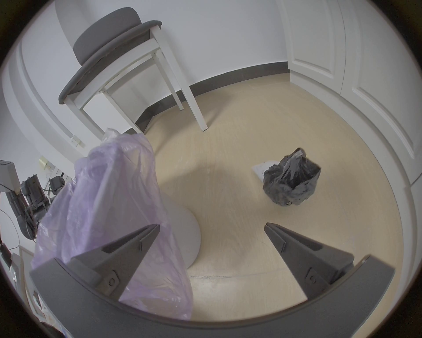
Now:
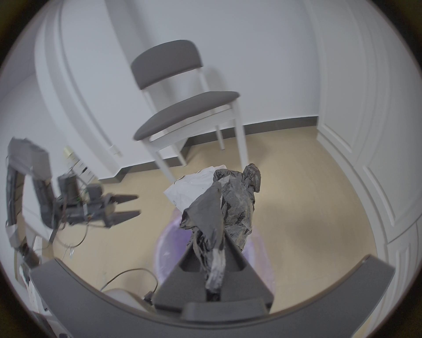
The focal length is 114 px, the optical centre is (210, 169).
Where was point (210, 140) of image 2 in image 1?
[170, 106]
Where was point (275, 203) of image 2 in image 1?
[241, 148]
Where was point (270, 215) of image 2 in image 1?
[236, 163]
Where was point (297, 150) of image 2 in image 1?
[268, 92]
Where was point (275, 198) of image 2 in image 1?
[242, 142]
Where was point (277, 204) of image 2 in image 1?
[244, 148]
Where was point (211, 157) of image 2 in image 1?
[170, 120]
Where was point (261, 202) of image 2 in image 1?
[222, 150]
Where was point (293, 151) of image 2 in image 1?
[263, 94]
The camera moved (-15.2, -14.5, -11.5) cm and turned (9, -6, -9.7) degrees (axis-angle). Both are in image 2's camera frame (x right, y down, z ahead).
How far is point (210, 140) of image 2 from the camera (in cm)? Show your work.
Same point in image 1: (170, 106)
Lens distortion: too large to triangulate
Estimated depth: about 103.1 cm
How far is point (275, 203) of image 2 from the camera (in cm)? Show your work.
Same point in image 1: (241, 148)
Lens distortion: too large to triangulate
Estimated depth: about 46.3 cm
